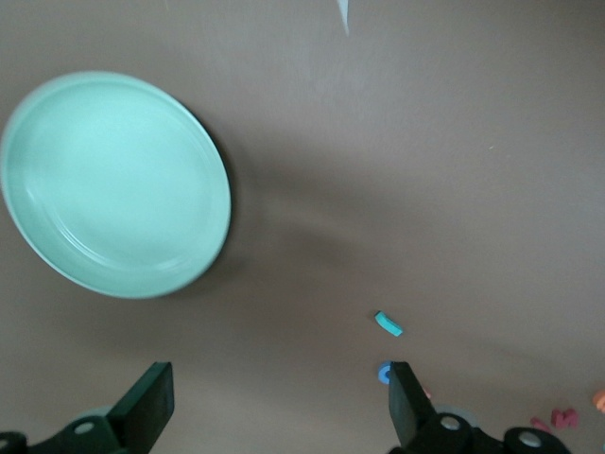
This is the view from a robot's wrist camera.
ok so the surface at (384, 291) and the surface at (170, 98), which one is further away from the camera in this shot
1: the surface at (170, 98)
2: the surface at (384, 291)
2
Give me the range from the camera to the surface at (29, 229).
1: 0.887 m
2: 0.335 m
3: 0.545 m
2
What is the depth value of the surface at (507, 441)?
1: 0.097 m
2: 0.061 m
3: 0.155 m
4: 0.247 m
1
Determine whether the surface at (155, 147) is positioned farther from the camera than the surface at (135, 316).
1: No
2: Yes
1
